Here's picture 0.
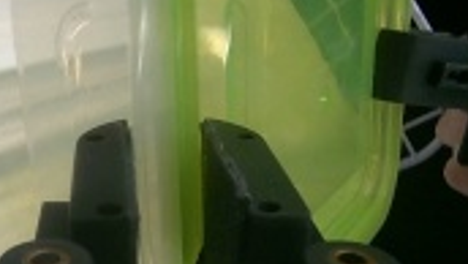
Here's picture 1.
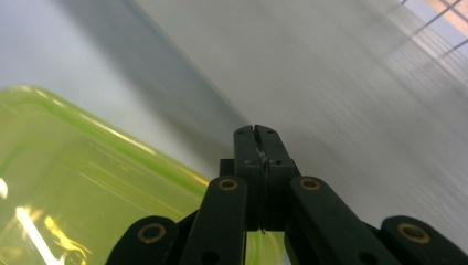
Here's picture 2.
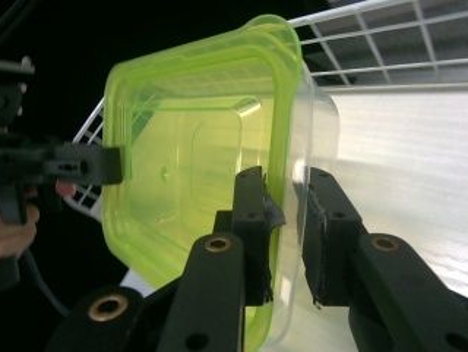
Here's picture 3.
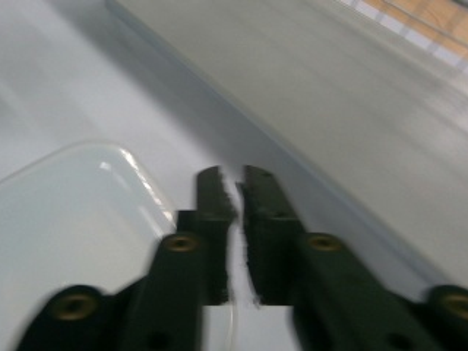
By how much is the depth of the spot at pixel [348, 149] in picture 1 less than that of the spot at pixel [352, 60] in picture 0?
6.7 centimetres.

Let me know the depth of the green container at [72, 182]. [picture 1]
Roughly 15.0 centimetres.

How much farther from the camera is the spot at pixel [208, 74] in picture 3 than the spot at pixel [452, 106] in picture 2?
11.0 centimetres.

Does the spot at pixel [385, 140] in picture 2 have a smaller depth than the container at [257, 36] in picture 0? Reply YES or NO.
YES.

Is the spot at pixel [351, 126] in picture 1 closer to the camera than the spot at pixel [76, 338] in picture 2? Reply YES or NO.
NO.

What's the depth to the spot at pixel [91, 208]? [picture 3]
Roughly 20.9 centimetres.

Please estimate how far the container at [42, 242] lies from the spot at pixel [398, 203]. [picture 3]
Roughly 23.1 centimetres.

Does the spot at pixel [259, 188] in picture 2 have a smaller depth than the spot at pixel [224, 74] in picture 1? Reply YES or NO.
YES.

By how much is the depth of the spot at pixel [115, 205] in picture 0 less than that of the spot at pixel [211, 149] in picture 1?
7.9 centimetres.

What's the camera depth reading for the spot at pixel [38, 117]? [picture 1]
Roughly 15.8 centimetres.

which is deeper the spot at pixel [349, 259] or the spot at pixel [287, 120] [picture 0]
The spot at pixel [287, 120].

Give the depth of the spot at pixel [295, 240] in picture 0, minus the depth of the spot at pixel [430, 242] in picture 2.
-4.2 centimetres.

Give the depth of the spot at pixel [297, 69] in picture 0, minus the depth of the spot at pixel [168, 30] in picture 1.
4.4 centimetres.

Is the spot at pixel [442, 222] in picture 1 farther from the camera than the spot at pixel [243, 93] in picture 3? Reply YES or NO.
NO.

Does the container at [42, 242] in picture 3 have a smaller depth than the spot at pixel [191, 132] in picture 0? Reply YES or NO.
NO.

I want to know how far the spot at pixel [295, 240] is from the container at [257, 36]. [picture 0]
Roughly 12.1 centimetres.

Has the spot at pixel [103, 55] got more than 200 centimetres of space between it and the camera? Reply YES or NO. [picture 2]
NO.

